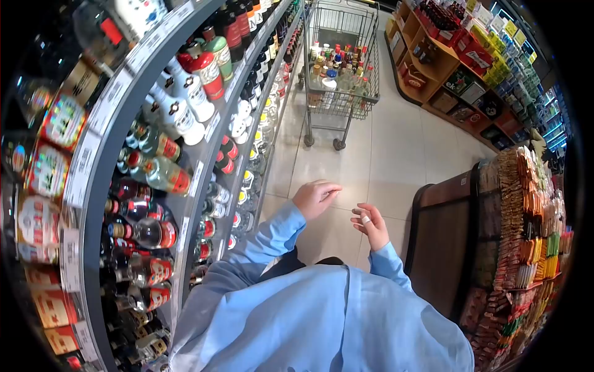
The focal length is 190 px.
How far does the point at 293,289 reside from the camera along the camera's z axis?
23.2 centimetres

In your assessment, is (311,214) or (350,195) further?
(350,195)

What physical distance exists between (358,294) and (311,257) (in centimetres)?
107.6

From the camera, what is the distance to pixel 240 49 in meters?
0.59

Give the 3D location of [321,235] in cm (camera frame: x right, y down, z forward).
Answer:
(24.7, 36.4, 130.2)

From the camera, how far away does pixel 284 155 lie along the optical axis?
1418 mm

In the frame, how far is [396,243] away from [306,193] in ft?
4.01

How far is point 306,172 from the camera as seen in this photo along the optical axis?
55.29 inches

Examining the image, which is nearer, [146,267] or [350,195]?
[146,267]

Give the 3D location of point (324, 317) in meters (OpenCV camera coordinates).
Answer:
(0.047, 0.168, 0.193)

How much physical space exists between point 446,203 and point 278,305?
1225 millimetres

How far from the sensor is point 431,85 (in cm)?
122.4

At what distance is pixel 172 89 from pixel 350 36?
3.684 feet

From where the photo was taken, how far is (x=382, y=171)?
1365mm

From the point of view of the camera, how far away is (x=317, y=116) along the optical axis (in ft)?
4.85

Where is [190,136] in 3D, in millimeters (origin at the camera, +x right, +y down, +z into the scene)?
(-304, -149, 534)

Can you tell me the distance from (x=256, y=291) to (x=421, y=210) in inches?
54.64

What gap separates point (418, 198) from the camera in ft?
4.14

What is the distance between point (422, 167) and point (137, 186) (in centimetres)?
185.7

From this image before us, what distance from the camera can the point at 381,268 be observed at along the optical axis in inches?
14.40
